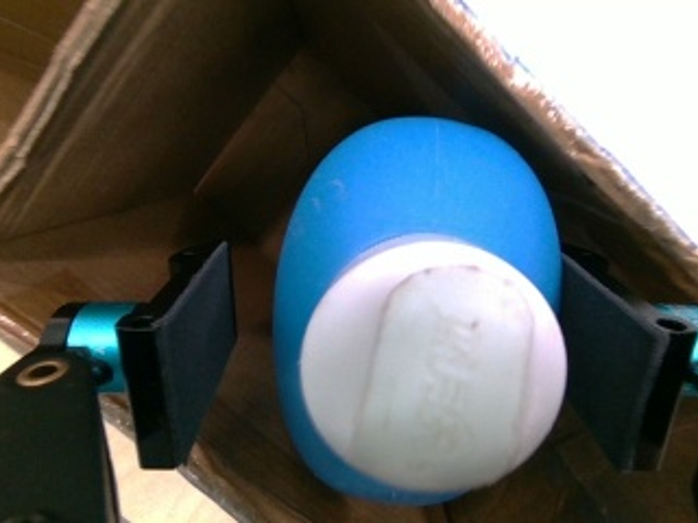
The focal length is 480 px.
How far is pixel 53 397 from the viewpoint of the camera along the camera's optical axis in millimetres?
60

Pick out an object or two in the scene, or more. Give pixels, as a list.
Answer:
- smooth blue egg-shaped bottle (424, 208)

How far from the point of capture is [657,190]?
0.240m

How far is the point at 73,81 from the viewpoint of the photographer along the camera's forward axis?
0.267 feet

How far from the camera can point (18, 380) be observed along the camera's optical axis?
0.063 m

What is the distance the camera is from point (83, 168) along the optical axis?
0.111m

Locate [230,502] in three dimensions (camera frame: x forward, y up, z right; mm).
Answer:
(91, -47, -23)

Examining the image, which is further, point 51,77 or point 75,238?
point 75,238

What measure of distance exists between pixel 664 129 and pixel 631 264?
19.4cm

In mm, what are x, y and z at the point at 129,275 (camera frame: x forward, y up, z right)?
(132, -4, -62)

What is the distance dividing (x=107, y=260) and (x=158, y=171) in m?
0.048

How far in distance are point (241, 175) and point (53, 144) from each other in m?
0.156

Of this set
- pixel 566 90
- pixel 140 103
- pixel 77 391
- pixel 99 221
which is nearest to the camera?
pixel 77 391

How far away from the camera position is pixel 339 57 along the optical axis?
0.663 feet

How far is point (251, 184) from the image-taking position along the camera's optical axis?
0.245m

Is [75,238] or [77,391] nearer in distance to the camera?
[77,391]

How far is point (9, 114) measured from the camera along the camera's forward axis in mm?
160

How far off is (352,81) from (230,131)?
63 mm
